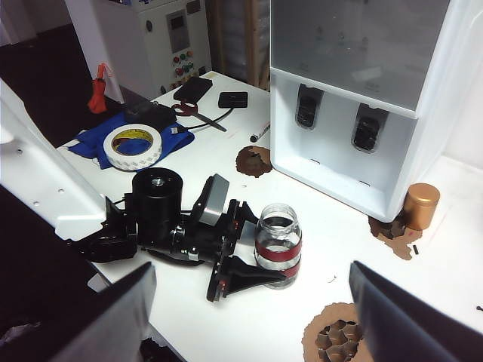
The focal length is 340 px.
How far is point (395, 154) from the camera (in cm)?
52.4
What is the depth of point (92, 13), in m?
1.988
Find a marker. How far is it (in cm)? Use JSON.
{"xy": [255, 136], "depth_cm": 76.4}
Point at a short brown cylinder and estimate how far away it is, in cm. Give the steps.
Position in the image: (423, 195)
Edge pixels: (411, 228), (427, 184)
Apparent size = √((427 − 411)² + (228 − 184)²) = 47 px
Real size ≈ 7.8 cm
Depth = focal length × real size / apparent size = 340 × 7.8 / 47 = 56.4 cm
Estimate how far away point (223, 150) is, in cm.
75.0
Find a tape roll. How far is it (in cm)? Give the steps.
Position in the image: (128, 162)
Edge pixels: (103, 147), (161, 147)
Apparent size = 161 − 103 = 58 px
Real size ≈ 11.2 cm
Depth = focal length × real size / apparent size = 340 × 11.2 / 58 = 65.7 cm
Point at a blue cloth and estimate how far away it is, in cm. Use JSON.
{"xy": [89, 147], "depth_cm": 75.3}
